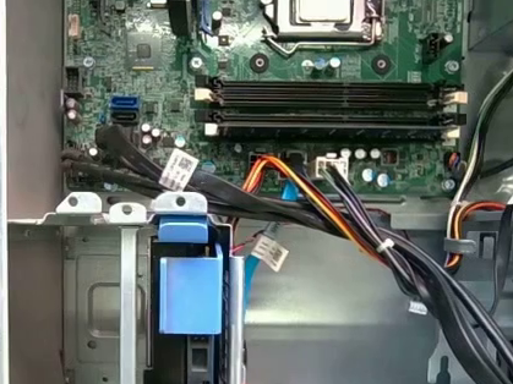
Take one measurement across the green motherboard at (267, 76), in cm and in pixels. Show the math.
Actual size ≈ 24.3 cm
Edges: (67, 76), (460, 76)
Size in pixels = 460 − 67 = 393 px
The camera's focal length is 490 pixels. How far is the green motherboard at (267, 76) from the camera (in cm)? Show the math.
Depth = focal length × actual size ÷ size in pixels = 490 × 24.3 ÷ 393 = 30.3 cm
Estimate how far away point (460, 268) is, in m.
0.281
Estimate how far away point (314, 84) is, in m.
0.293
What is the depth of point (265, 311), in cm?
32.5
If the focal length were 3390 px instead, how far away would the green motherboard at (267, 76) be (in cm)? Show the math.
Depth = focal length × actual size ÷ size in pixels = 3390 × 24.3 ÷ 393 = 209.6 cm
